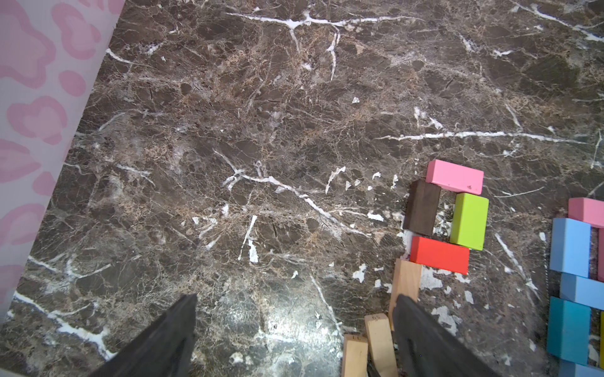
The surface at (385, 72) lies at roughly 29.9 cm from the camera.
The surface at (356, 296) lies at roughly 25.8 cm from the camera.
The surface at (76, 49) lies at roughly 31.3 cm from the camera.
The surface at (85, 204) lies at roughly 27.8 cm from the camera.
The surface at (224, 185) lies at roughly 27.9 cm from the camera.
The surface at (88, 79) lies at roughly 33.5 cm from the camera.
